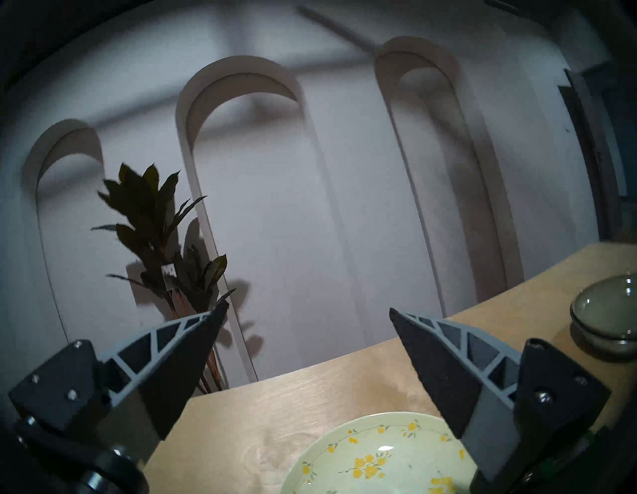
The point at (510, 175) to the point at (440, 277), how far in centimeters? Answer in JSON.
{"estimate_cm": 94}
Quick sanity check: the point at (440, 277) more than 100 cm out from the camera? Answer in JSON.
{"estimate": true}
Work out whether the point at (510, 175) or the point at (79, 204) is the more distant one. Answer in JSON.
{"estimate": "point at (510, 175)"}
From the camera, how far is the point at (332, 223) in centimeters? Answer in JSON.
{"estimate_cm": 161}
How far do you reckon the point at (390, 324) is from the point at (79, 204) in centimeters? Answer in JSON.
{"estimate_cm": 218}
